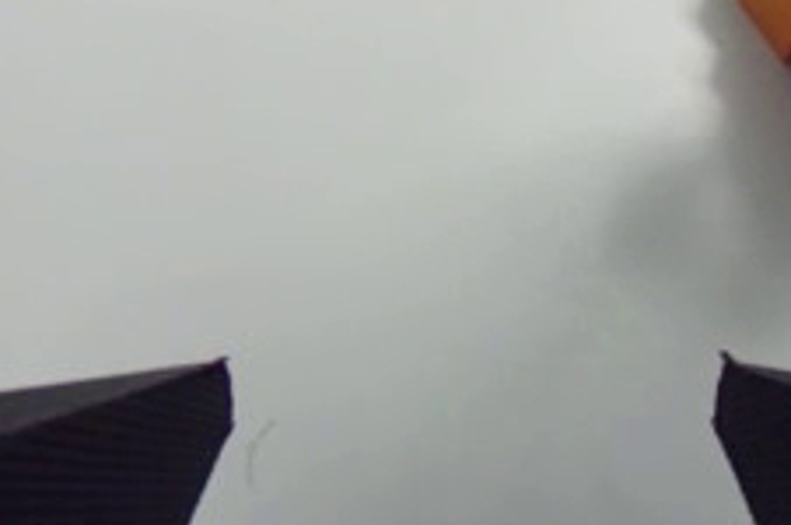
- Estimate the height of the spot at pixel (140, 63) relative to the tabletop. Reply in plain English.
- Its height is 0.0cm.
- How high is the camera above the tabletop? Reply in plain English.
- The camera is at 23.8cm.
